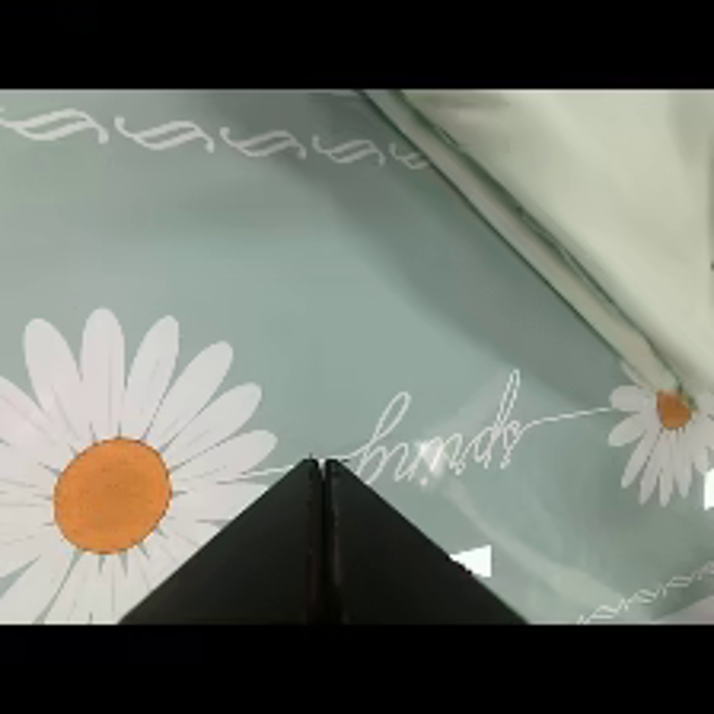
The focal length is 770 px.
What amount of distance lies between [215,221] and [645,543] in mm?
300

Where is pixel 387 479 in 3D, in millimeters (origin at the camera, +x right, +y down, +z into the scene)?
(22, 44, 305)

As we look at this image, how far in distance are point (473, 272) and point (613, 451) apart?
136mm

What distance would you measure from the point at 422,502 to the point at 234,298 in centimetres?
12.1

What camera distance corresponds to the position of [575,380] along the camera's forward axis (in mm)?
361

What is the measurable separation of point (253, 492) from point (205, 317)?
0.213 feet

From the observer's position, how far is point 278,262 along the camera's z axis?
0.26m

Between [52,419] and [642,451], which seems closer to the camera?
[52,419]

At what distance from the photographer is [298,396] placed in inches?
10.85

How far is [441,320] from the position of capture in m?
0.31

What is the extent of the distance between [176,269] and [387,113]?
10.0 centimetres

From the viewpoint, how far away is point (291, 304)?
0.883 feet

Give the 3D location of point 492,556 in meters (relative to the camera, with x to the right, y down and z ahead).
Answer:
(0.072, 0.084, 0.345)

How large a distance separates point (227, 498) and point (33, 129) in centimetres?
13.2

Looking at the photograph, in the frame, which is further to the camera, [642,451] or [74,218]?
[642,451]

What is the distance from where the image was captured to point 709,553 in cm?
45.2

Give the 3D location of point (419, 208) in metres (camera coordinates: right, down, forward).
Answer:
(0.033, -0.062, 0.295)

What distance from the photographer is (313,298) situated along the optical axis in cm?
27.4

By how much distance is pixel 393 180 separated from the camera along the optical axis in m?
0.29

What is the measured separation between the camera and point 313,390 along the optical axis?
0.28 m
